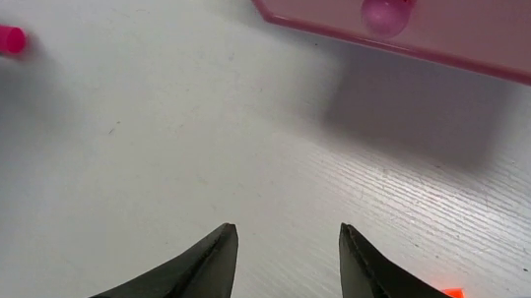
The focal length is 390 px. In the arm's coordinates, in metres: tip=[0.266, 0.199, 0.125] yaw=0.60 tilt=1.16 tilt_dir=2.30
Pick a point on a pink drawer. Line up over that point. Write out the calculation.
Pink drawer: pixel (521, 15)
Spot straight below the gripper: (341, 257)
Gap right in the picture ≈ 0.087 m
Gap up in the picture ≈ 0.070 m
Picture right, in the arm's axes = (cos(yaw), sin(yaw)) = (cos(0.60), sin(0.60)) = (0.825, 0.565)
Picture up, in the arm's axes = (-sin(yaw), cos(yaw)) = (-0.565, 0.825)
Move = gap right × picture right + gap up × picture up = 0.087 × (0.825, 0.565) + 0.070 × (-0.565, 0.825) = (0.032, 0.107) m
New position = tip + move = (0.266, 0.199) + (0.032, 0.107) = (0.298, 0.306) m
Distance to move = √(0.032² + 0.107²) = 0.112 m
Already lined up (within 0.02 m)? 0.112 ≥ 0.02, so no
